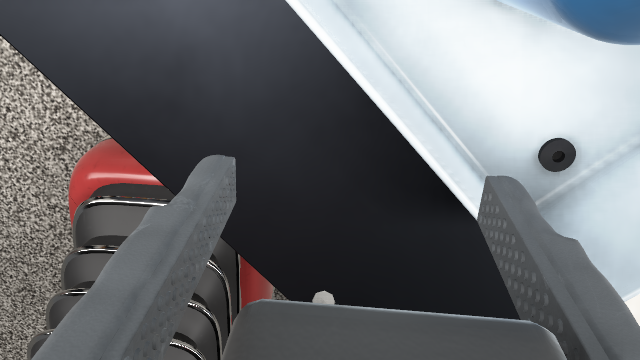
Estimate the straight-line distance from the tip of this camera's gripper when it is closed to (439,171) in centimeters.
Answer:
7.1

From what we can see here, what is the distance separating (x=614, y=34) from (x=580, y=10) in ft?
0.045

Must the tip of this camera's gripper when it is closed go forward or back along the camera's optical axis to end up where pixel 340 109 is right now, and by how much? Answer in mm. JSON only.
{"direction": "forward", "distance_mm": 162}

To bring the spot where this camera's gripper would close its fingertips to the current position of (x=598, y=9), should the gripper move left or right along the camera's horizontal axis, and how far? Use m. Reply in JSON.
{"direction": "right", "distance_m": 0.073}

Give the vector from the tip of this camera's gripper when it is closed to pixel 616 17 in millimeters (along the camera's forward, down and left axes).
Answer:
(-14, -52, -77)

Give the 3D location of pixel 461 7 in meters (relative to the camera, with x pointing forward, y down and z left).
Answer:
(0.296, -0.100, -0.082)

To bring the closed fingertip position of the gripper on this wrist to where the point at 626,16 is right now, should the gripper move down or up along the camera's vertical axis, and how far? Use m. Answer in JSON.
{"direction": "up", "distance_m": 0.051}

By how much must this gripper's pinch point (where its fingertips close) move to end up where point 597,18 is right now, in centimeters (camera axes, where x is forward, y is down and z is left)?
(-0.8, -5.4, -7.5)

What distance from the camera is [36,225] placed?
140.6 cm

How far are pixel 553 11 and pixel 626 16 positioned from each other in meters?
0.031

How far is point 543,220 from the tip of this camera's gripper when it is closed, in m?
0.058

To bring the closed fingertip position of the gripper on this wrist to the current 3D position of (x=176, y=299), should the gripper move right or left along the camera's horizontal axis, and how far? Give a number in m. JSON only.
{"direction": "left", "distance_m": 0.044}

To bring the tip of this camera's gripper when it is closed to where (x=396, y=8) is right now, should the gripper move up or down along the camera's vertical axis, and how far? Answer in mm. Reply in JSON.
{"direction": "up", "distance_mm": 104}

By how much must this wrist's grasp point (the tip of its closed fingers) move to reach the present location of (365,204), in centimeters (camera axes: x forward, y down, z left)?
(19.0, 1.4, -2.0)

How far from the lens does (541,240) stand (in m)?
0.125

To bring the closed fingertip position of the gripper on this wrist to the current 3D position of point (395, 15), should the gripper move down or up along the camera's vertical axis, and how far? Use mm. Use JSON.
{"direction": "up", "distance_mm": 100}

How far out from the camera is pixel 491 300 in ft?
1.266

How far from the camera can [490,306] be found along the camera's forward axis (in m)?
0.388

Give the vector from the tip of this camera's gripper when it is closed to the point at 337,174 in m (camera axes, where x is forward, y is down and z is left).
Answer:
(0.182, -0.007, 0.000)
